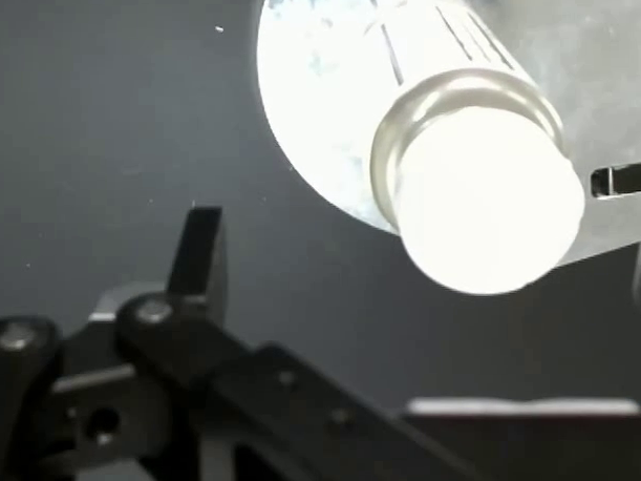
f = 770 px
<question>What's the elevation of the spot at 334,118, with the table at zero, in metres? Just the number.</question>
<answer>0.021</answer>
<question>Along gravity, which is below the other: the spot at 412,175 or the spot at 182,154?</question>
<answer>spot at 182,154</answer>
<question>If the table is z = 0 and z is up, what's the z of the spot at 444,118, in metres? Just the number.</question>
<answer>0.115</answer>
